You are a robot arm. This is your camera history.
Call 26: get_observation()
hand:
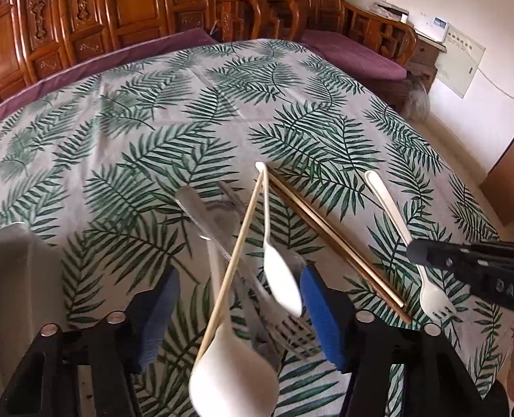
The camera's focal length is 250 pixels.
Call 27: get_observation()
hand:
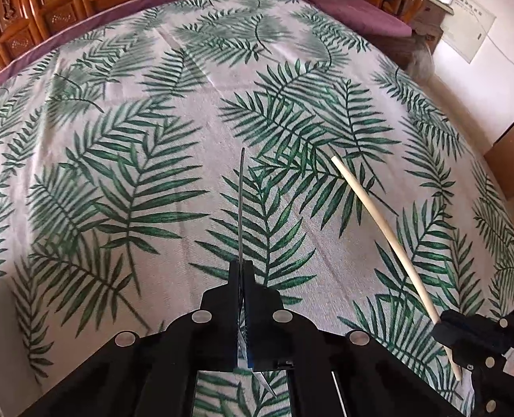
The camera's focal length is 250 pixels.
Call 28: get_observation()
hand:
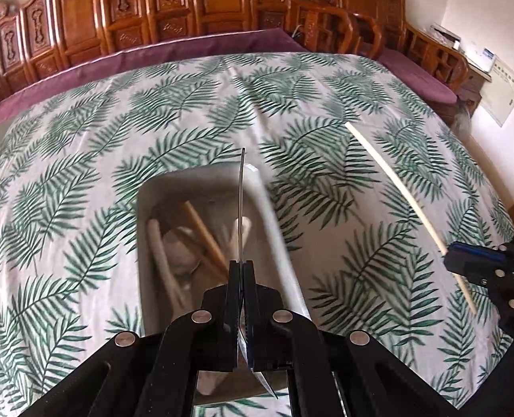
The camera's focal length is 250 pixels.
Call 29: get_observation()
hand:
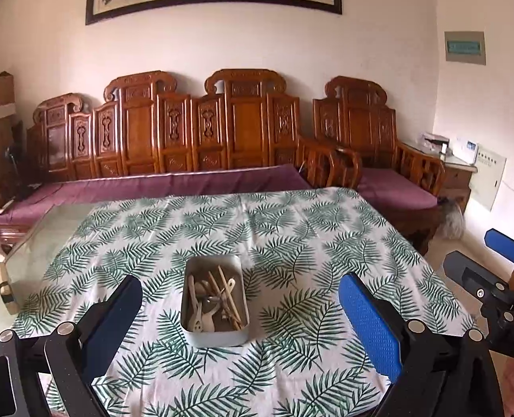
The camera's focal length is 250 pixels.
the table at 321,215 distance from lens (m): 0.840
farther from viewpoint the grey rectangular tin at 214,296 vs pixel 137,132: pixel 137,132
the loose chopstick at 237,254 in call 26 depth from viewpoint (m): 0.191
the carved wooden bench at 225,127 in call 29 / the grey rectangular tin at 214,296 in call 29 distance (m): 1.238
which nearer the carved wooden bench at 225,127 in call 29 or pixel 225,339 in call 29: pixel 225,339 in call 29
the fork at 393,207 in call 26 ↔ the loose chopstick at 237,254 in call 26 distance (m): 0.189
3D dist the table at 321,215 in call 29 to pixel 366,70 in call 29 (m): 1.375
